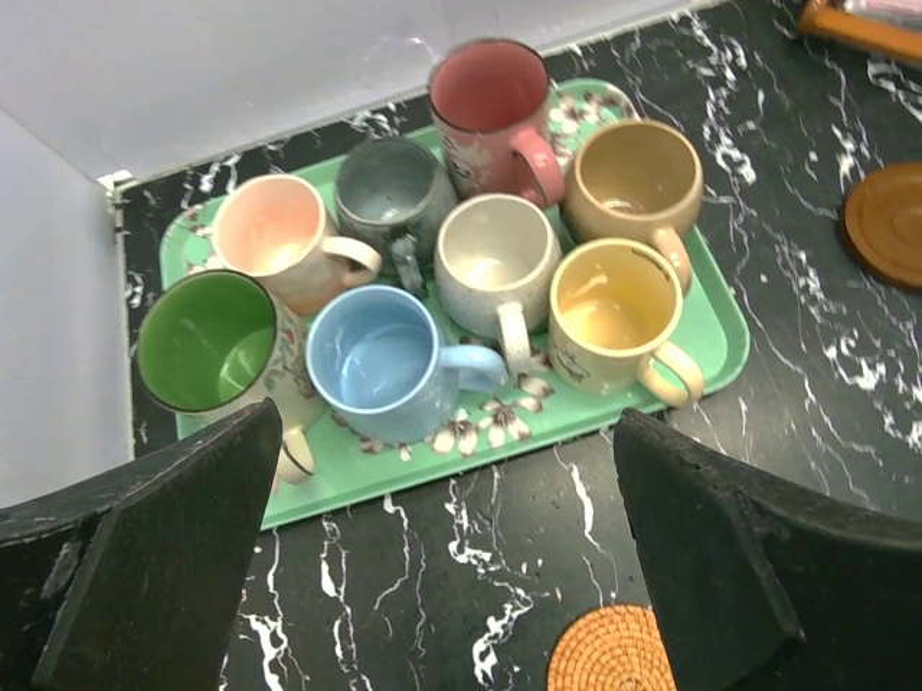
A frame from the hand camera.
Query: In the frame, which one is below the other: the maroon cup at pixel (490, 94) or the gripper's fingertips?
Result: the gripper's fingertips
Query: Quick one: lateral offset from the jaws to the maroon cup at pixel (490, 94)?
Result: right 1.2 in
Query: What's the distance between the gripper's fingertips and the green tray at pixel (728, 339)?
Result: approx. 13.9 in
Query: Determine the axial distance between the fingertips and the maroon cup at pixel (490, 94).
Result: approx. 13.3 in
